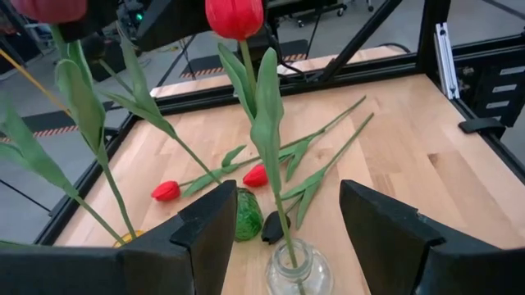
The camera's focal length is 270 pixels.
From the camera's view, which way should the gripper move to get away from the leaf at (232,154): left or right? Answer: right
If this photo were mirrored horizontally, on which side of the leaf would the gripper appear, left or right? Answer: left
